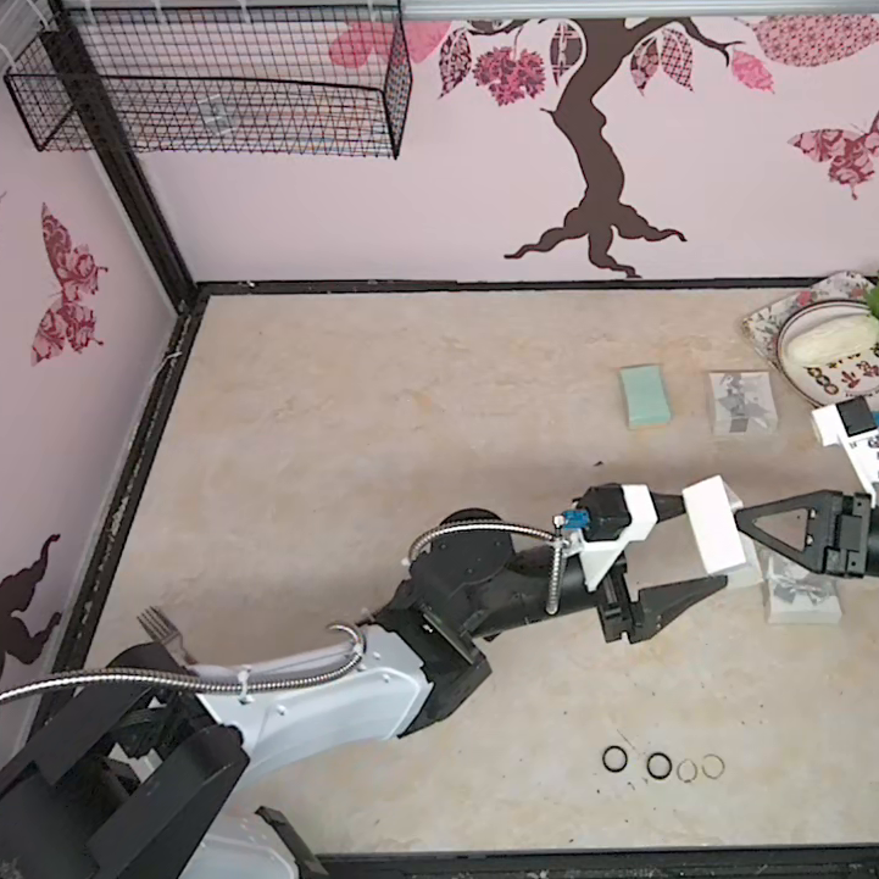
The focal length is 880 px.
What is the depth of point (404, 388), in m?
1.12
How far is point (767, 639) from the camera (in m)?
0.91
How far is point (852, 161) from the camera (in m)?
1.15
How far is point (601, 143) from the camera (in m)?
1.12
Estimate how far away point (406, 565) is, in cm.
96.4
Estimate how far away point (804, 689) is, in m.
0.88
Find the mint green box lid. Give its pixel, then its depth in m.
(645, 401), 1.074 m
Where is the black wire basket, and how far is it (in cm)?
(251, 60), 96.9 cm
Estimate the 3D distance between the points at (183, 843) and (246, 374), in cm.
76.1
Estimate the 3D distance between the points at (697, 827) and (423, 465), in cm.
48.8
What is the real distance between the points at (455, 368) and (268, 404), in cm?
23.6
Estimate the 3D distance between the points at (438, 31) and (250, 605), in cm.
66.0
